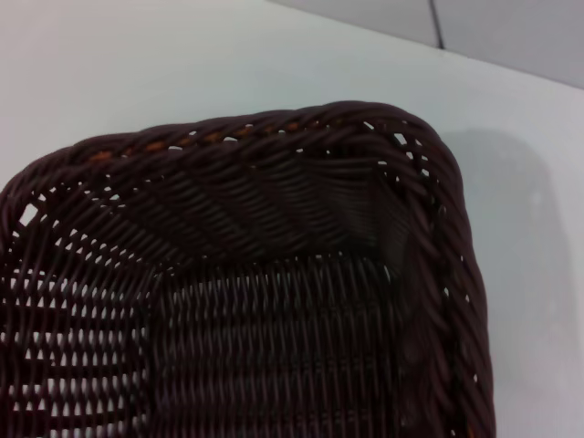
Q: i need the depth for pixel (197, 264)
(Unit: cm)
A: Maybe 32 cm.
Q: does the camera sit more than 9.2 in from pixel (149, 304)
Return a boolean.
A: true
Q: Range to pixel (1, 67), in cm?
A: Its depth is about 45 cm.
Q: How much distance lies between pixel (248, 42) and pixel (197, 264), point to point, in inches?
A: ~6 in
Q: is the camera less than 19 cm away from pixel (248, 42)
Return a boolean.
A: false
